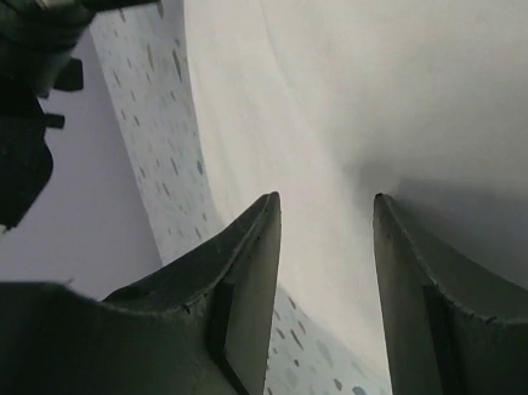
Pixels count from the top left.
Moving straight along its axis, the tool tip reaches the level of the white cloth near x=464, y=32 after 1.5 centimeters.
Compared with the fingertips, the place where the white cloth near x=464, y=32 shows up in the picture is higher.
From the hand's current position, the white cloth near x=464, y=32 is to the right.
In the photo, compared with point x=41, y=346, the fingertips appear higher.
